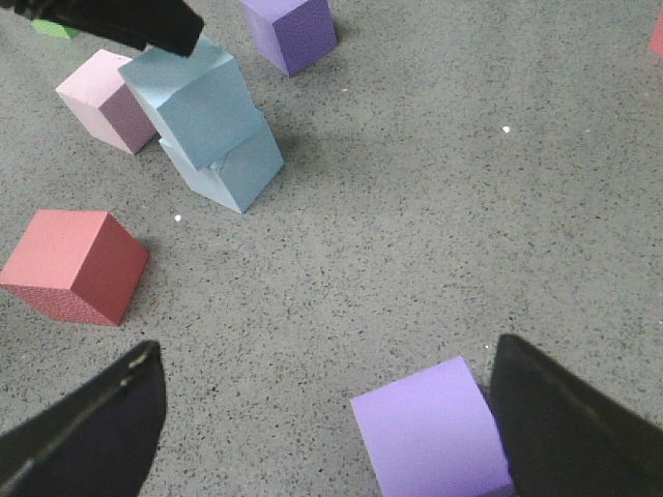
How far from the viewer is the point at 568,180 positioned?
371mm

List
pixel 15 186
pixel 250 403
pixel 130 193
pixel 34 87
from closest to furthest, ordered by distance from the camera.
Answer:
1. pixel 250 403
2. pixel 130 193
3. pixel 15 186
4. pixel 34 87

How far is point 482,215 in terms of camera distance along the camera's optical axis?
0.369 meters

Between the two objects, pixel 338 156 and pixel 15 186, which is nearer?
pixel 338 156

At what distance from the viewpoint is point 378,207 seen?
391 mm

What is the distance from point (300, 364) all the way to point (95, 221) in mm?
175

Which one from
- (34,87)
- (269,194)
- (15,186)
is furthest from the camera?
(34,87)

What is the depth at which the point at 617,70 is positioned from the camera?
16.48 inches

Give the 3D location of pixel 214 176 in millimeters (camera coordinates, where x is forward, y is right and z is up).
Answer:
(379, -84, 45)

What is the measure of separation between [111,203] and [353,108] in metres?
0.230

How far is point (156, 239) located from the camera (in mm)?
417

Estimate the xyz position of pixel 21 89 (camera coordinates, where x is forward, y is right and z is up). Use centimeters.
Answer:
(57.5, -34.3, 16.4)

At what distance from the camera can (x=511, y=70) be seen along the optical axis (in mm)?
442

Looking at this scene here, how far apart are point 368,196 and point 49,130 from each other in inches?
13.67

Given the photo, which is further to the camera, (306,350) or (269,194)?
(269,194)

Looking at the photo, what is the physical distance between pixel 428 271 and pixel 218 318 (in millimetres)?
153

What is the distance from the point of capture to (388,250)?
36.9 cm

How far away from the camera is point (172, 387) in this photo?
34.3 centimetres

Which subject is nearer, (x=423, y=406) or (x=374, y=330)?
(x=423, y=406)

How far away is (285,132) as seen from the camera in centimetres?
45.6

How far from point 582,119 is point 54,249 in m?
0.400

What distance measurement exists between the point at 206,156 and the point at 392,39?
243 millimetres

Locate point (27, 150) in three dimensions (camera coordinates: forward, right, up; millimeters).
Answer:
(512, -299, 86)
